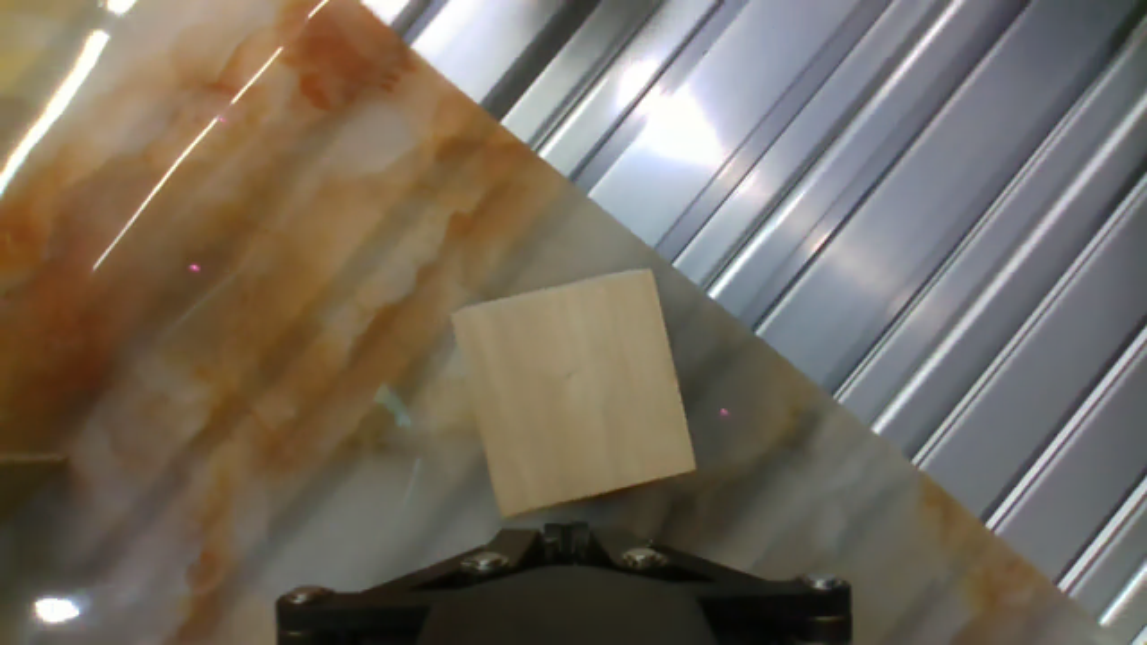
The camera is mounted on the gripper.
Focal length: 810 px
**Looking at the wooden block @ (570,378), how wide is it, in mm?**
58 mm.

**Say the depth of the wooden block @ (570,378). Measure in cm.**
23.2 cm.

